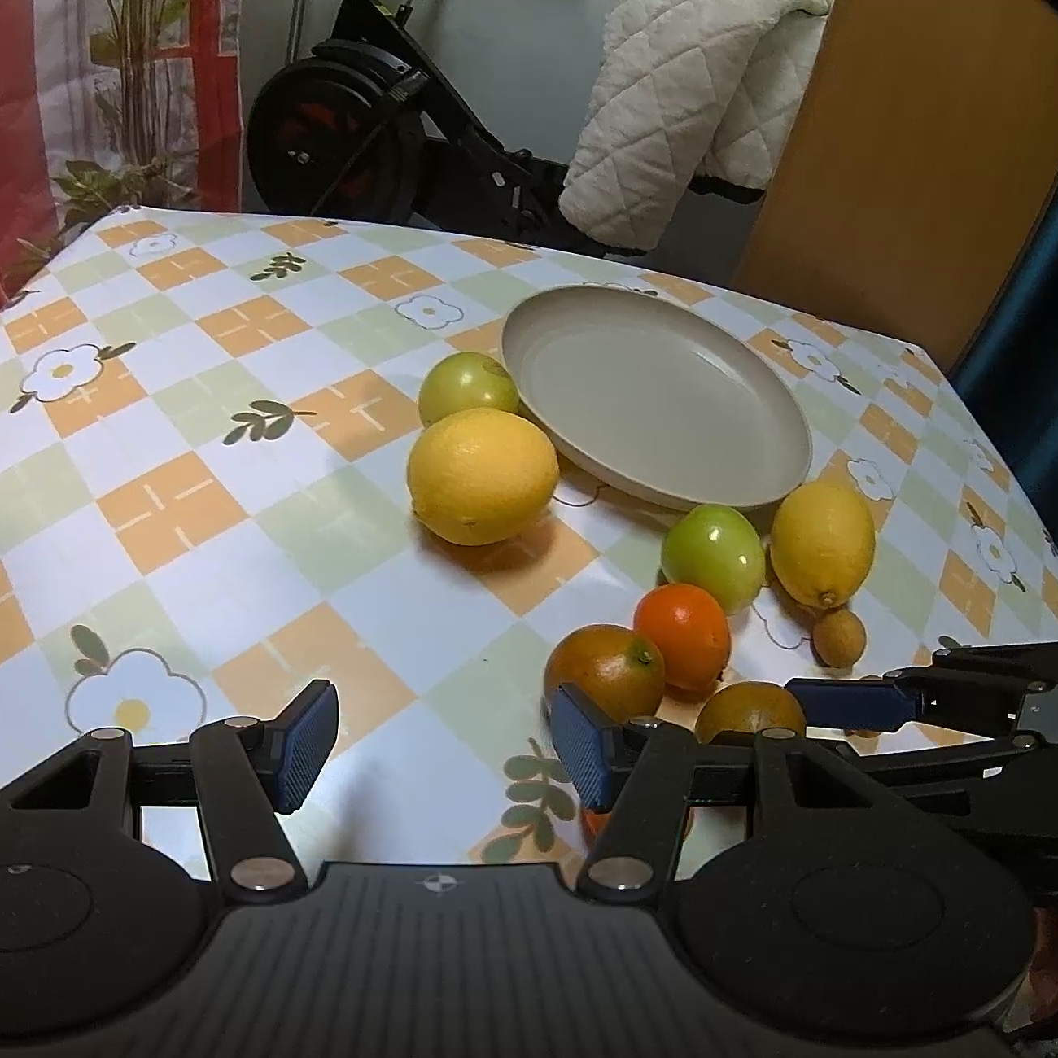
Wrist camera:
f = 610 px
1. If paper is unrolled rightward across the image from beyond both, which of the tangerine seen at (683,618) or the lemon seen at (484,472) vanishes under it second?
the tangerine
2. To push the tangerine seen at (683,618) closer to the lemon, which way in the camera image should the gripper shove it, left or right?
left
